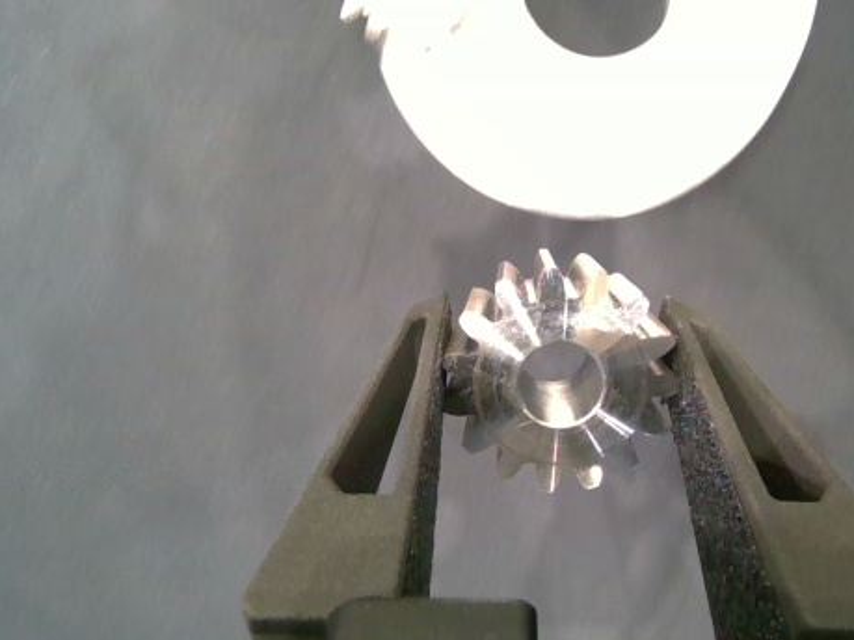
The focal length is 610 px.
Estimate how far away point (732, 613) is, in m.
0.080
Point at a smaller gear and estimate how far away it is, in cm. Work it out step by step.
Pixel: (555, 391)
Edge pixels: (534, 463), (597, 263)
Span in the image = sqrt((597 - 534)**2 + (463 - 263)**2) = 210 px
Real span ~ 3.8 cm
Depth = focal length * real span / span in the image = 610 * 3.8 / 210 = 11.0 cm
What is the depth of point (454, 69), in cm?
19.3
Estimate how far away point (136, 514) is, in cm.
21.8
